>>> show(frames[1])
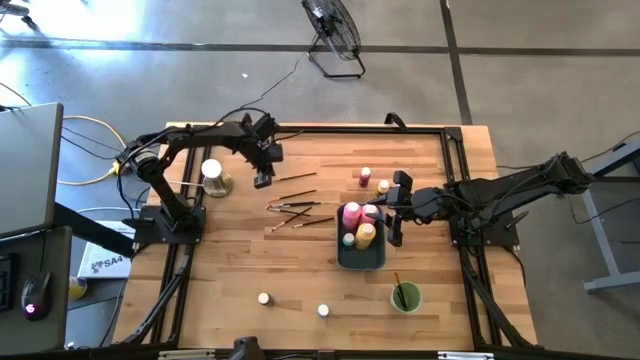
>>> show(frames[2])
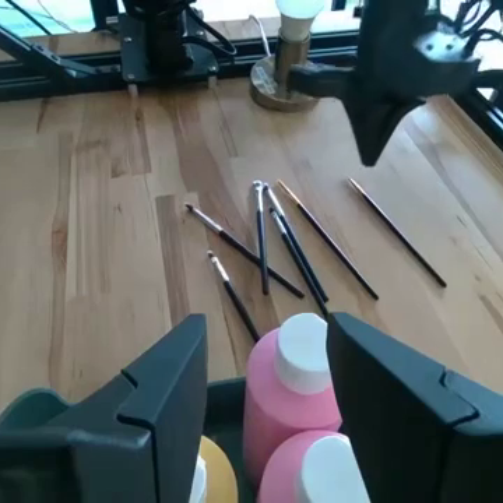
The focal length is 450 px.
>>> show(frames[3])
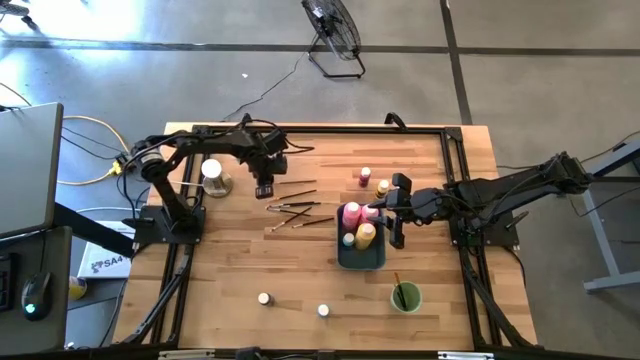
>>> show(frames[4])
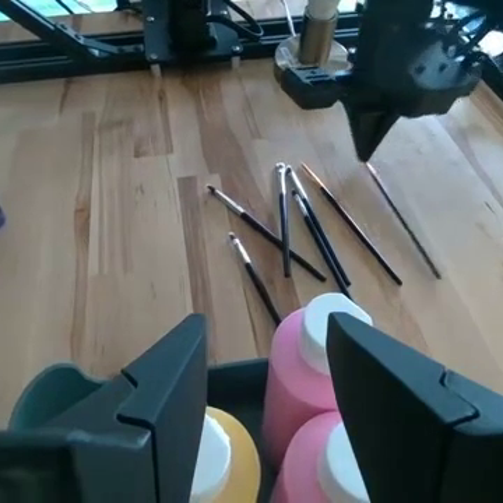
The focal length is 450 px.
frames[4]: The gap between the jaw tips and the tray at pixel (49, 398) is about 20.1 centimeters.
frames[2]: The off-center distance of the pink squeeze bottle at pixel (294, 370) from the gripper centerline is 1.3 centimeters right.
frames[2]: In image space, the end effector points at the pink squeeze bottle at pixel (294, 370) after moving down.
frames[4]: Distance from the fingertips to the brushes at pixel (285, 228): 31.2 centimeters.
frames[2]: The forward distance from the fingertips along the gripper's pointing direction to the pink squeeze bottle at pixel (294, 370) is 5.1 centimeters.
